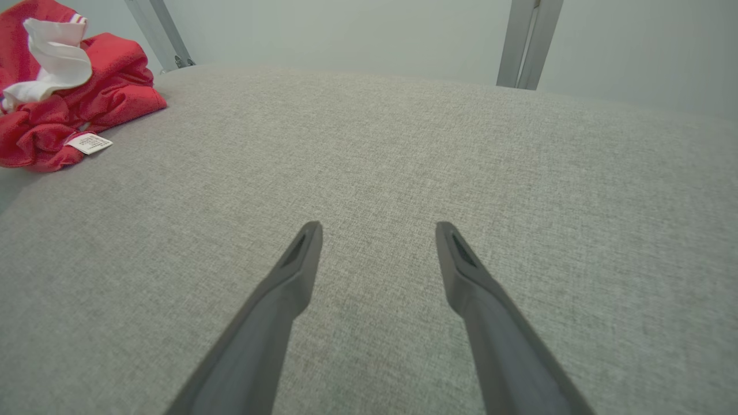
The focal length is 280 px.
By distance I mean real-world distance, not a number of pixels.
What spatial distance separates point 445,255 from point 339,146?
14.7cm

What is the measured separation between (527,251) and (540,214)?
0.090ft

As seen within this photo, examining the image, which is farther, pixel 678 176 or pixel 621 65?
pixel 621 65

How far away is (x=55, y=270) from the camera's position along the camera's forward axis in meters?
0.172

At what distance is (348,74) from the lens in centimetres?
33.2

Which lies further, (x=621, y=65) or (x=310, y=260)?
(x=621, y=65)

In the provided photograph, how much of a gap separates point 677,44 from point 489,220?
514mm

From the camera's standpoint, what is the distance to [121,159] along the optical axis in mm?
248

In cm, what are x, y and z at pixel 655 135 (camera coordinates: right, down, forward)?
(20.6, -5.1, 19.5)

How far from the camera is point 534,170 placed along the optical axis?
0.176 m

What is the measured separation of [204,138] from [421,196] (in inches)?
8.06

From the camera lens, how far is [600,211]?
0.491ft

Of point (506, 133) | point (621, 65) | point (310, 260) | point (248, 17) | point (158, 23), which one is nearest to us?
point (310, 260)

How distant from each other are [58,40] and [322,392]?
36.9cm

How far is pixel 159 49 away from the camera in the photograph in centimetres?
82.0

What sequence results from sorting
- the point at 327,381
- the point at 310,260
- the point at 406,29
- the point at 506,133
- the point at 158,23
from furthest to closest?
the point at 158,23 → the point at 406,29 → the point at 506,133 → the point at 327,381 → the point at 310,260

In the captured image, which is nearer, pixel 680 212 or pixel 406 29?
pixel 680 212

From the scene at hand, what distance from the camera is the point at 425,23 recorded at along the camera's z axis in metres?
0.537

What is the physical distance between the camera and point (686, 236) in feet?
0.440

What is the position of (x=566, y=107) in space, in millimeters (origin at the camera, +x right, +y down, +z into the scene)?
(164, -82, 231)

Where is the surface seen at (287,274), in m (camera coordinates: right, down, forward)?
(-0.023, 0.019, 0.081)

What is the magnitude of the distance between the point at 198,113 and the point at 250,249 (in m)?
0.214

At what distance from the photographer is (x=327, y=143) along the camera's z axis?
0.223 m
